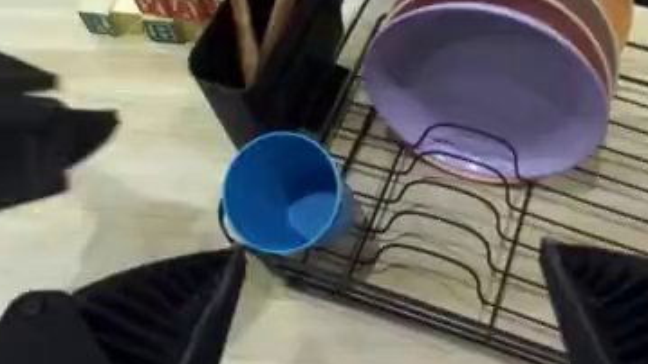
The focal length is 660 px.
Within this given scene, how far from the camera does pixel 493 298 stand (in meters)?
0.49

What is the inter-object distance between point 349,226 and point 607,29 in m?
0.22

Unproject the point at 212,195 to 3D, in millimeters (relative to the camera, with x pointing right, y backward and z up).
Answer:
(-91, -553, -11)

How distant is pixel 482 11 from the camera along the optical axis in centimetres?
39.3

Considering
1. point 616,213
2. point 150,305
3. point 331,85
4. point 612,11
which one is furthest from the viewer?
point 331,85

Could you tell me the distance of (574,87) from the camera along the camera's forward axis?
16.96 inches

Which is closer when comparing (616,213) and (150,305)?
(150,305)

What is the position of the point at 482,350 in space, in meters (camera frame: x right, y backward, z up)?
(0.116, -0.470, -0.123)

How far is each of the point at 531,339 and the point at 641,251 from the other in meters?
0.12

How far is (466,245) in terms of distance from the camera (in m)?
0.51

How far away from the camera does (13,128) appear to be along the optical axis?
0.889ft

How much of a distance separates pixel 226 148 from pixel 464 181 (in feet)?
0.67

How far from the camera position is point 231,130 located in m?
0.49

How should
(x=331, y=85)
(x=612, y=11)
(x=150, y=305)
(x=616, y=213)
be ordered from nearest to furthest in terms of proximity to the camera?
(x=150, y=305), (x=612, y=11), (x=616, y=213), (x=331, y=85)

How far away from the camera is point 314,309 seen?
0.50m

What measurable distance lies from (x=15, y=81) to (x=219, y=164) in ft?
0.92

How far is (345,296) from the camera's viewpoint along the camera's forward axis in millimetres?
495

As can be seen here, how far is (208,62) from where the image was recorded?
0.48 meters

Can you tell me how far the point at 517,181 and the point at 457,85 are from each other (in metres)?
0.10

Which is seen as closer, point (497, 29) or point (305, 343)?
point (497, 29)

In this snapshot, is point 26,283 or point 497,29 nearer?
point 497,29

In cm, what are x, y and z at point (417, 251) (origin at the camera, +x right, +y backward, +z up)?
(7.4, -51.1, -5.4)

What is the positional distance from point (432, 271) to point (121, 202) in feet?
0.85
